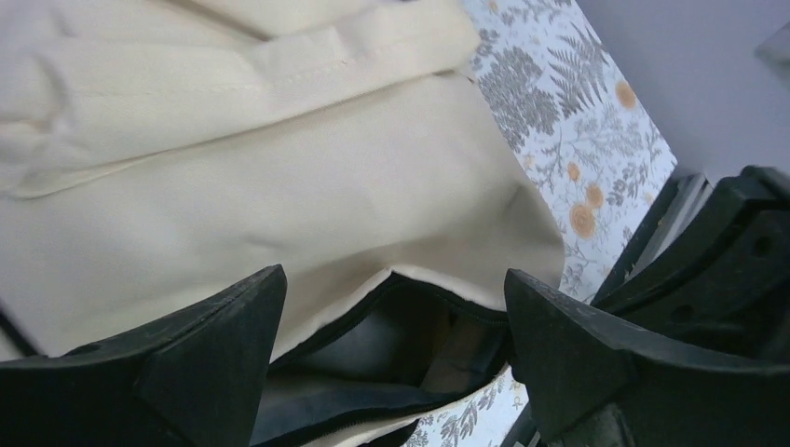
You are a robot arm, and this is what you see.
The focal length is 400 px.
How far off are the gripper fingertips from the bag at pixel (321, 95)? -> It measures 90 millimetres.
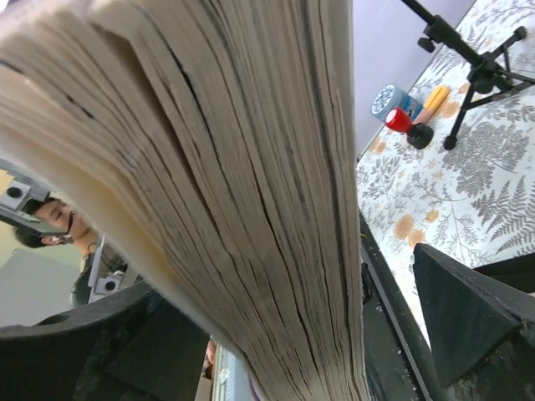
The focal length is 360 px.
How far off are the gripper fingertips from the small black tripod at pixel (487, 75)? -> It measures 394 millimetres.
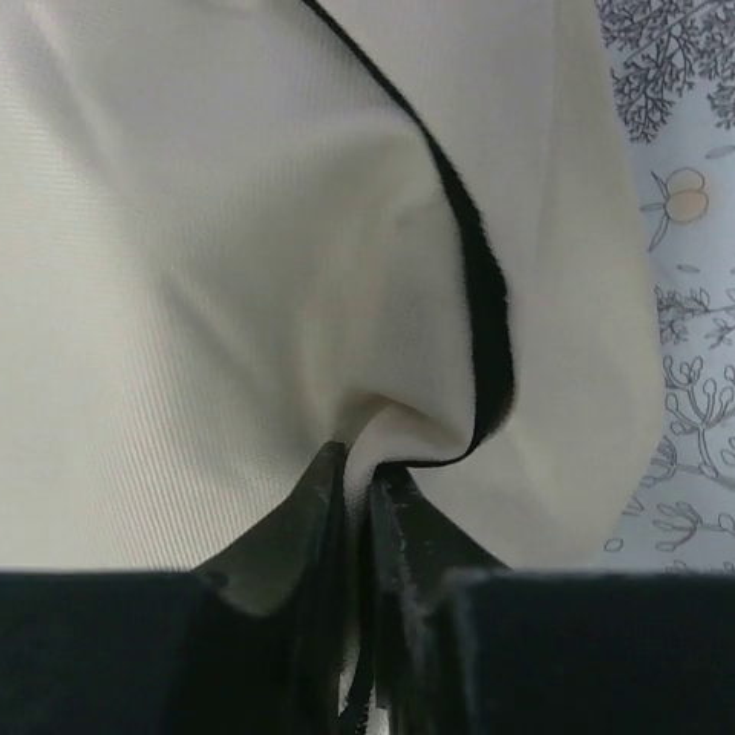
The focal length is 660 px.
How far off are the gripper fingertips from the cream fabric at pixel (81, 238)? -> It measures 75 millimetres.
